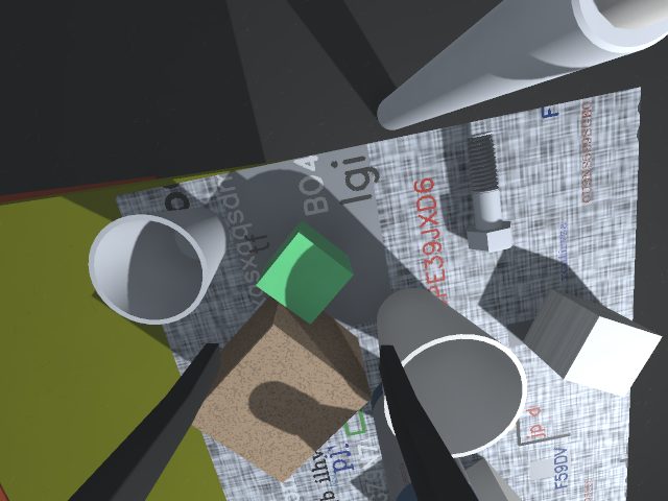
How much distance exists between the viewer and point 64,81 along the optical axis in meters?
0.932

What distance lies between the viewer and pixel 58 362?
309mm

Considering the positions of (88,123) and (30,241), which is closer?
(30,241)

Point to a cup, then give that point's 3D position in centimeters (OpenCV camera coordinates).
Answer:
(158, 262), at (-12.7, 0.9, 25.2)

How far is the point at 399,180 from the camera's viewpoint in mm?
281

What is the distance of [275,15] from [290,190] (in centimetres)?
86.1

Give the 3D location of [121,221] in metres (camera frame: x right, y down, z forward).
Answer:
(-0.114, -0.015, 0.188)

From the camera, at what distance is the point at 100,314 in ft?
0.981

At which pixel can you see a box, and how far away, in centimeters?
[284, 388], 23.2 centimeters

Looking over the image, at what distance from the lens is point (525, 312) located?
12.50 inches

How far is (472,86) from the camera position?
1.381 ft

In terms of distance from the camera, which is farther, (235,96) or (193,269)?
(235,96)

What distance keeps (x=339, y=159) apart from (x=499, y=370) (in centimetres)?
18.9

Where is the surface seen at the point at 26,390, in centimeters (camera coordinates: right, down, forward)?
(-27.7, 12.6, 31.5)

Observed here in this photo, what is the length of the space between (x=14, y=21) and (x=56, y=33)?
104 millimetres

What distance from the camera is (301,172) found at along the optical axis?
0.276 metres

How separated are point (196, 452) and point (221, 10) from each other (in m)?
1.007

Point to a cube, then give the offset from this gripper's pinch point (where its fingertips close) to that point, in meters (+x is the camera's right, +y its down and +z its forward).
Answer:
(306, 272), offset (-0.006, -0.025, 0.111)

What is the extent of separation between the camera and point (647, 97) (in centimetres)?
101.4

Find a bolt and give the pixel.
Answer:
[485, 198]

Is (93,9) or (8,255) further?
(93,9)
